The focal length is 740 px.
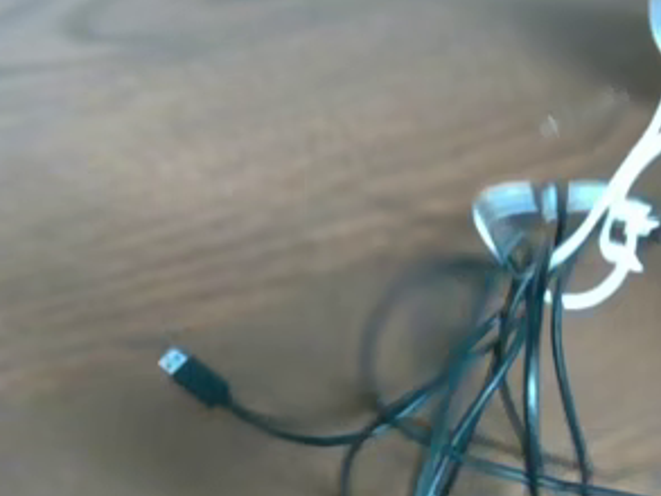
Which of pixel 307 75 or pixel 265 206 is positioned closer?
pixel 265 206

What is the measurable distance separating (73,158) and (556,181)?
306mm

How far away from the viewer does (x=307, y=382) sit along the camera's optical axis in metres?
0.39

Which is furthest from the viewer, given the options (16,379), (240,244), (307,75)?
(307,75)

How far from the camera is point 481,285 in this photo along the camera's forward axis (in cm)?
42.9

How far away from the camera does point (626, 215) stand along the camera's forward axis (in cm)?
46.7

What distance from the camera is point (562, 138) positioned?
50.2 cm

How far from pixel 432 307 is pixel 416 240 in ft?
0.16

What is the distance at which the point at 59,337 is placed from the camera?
1.287ft

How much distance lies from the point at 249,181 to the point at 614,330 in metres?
0.24

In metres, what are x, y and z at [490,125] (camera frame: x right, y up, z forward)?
(0.111, 0.084, 0.503)

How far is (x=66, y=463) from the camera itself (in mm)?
355

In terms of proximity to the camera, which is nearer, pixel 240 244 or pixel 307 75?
pixel 240 244

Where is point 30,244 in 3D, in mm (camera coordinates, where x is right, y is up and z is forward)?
(-167, 1, 423)

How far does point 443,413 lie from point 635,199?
0.21 m

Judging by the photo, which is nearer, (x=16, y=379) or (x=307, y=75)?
(x=16, y=379)

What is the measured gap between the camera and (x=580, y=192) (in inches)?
18.67

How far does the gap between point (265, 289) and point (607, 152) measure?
259 mm

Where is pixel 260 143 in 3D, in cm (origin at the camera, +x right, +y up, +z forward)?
(-4.3, 6.6, 47.7)

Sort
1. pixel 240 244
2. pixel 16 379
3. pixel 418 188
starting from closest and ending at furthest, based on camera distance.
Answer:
pixel 16 379
pixel 240 244
pixel 418 188

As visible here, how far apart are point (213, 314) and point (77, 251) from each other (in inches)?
3.40

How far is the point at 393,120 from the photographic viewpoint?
49.8 cm

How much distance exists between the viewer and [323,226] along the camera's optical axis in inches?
17.49
